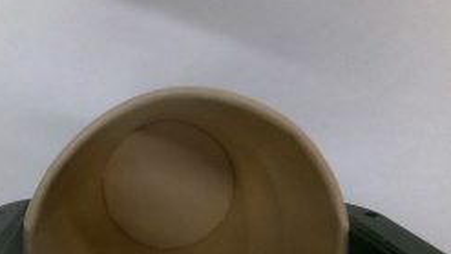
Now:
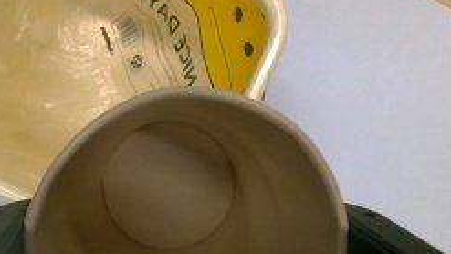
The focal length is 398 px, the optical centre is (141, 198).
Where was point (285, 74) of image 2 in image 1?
out of view
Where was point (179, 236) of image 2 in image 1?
moved
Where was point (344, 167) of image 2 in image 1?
out of view
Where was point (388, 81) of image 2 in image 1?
out of view
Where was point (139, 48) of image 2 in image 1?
out of view
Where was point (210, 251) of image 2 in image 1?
moved
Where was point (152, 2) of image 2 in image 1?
out of view
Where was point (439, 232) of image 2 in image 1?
out of view
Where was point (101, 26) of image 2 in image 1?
out of view
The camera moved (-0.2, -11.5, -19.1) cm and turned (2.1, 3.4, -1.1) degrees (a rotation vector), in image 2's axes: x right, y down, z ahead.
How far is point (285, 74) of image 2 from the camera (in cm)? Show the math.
In image 1: out of view, so can't triangulate
Depth ≈ 34.6 cm
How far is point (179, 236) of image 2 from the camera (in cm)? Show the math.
In image 1: it moved, so can't triangulate
Depth ≈ 18.0 cm
